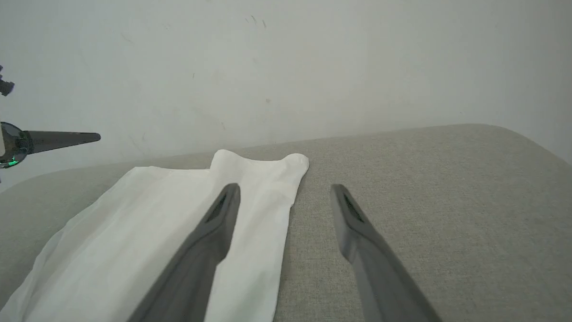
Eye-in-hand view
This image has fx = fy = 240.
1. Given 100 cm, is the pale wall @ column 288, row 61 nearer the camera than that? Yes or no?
yes
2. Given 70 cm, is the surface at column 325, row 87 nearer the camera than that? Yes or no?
yes
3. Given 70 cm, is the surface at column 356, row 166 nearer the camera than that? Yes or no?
yes
